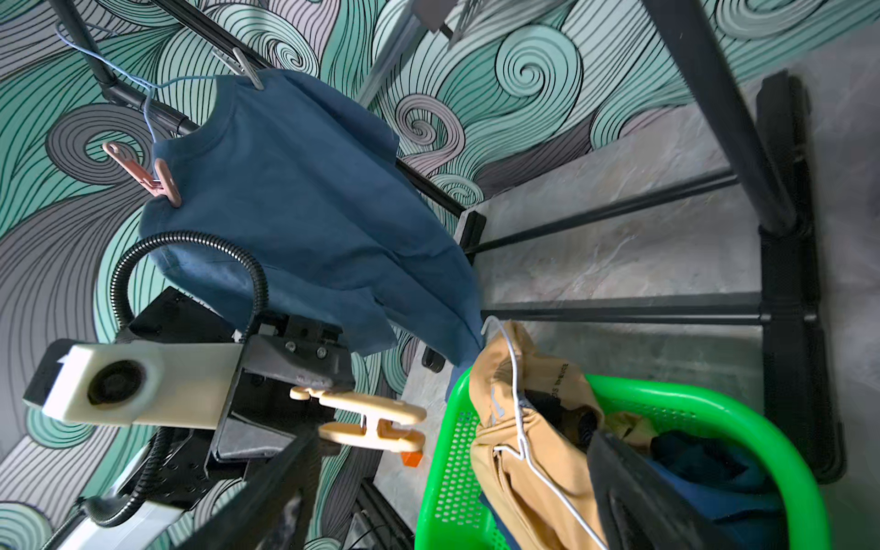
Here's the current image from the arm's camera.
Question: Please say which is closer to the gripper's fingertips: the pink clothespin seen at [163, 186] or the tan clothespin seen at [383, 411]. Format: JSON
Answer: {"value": "tan clothespin"}

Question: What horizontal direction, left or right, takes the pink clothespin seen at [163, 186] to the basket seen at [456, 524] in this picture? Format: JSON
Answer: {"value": "right"}

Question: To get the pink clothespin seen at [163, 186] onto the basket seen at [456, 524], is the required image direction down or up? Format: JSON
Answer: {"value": "down"}

